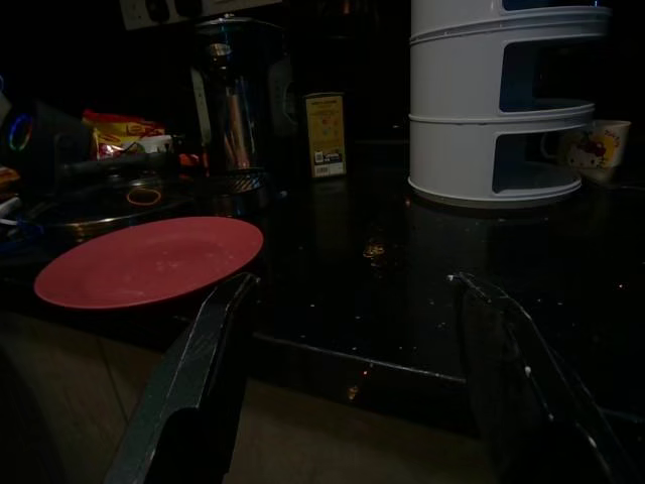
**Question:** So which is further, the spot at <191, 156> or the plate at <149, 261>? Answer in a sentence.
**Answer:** The spot at <191, 156> is farther.

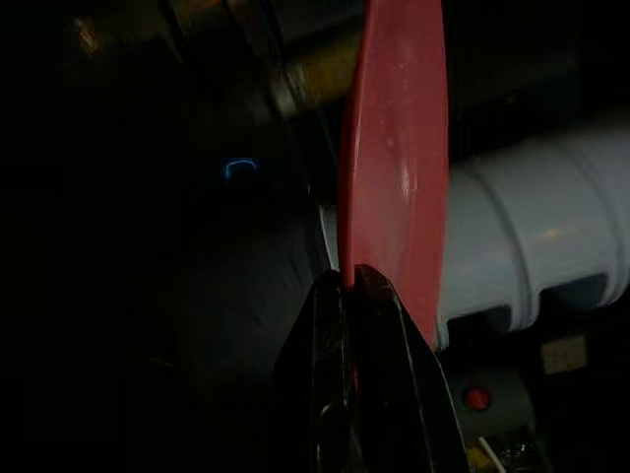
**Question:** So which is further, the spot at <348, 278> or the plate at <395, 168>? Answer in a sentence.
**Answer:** The plate at <395, 168> is farther.

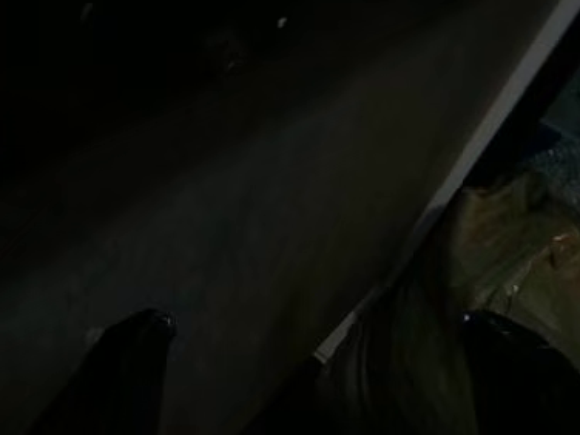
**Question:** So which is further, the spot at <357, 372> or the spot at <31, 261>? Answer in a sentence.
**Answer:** The spot at <357, 372> is farther.

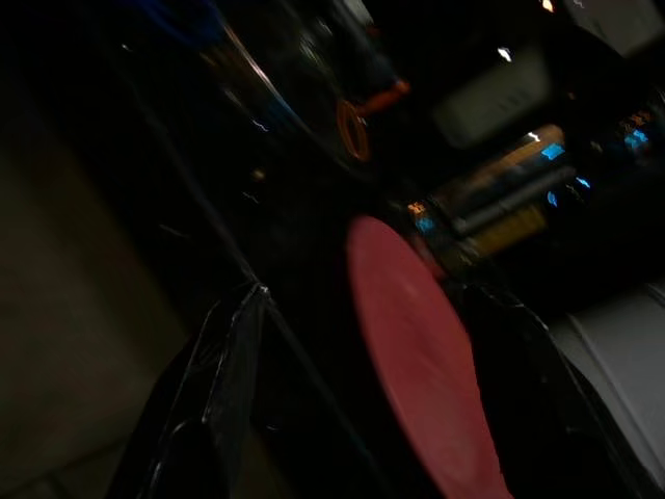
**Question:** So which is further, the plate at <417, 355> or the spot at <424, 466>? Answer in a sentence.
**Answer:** The plate at <417, 355> is farther.

